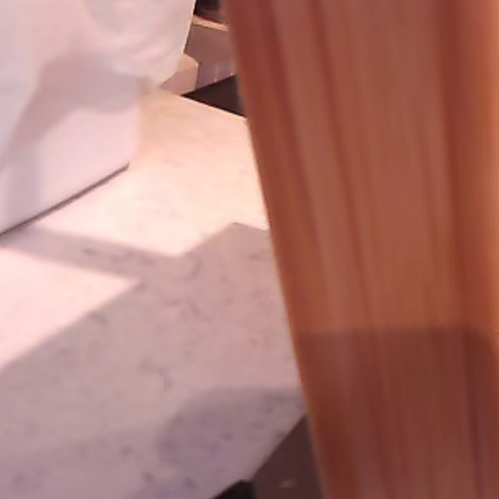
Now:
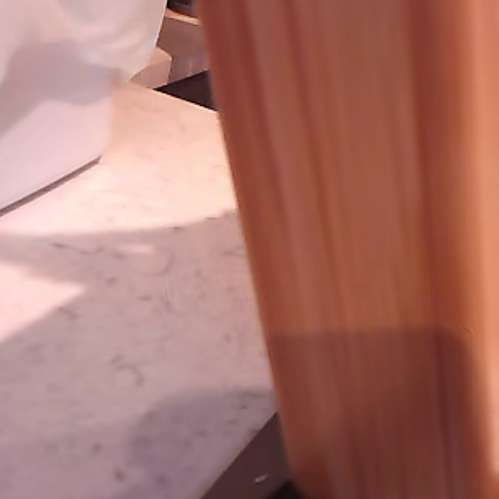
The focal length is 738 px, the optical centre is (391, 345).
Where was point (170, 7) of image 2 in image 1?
[197, 14]
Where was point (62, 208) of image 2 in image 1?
[93, 215]
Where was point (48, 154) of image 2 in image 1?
[78, 162]
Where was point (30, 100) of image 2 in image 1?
[61, 110]
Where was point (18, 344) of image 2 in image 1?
[50, 348]
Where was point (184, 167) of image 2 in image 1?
[210, 173]
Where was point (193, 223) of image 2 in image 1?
[220, 228]
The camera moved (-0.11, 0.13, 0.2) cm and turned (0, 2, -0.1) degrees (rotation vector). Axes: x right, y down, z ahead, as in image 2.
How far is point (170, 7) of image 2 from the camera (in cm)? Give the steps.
Same point in image 1: (197, 14)
Lens distortion: small
Corrected for the turn = (197, 14) rotated by (0, -2, 0.1) degrees = (170, 10)
Disparity in y = 10 - 7 = 3 px, too small to triangulate
Depth by eye: about 70.1 cm
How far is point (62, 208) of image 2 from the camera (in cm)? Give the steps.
Same point in image 1: (93, 215)
Lens distortion: small
Corrected for the turn = (93, 215) rotated by (0, -2, 0.1) degrees = (63, 213)
Disparity in y = 213 - 208 = 5 px, too small to triangulate
Depth by eye: about 37.2 cm
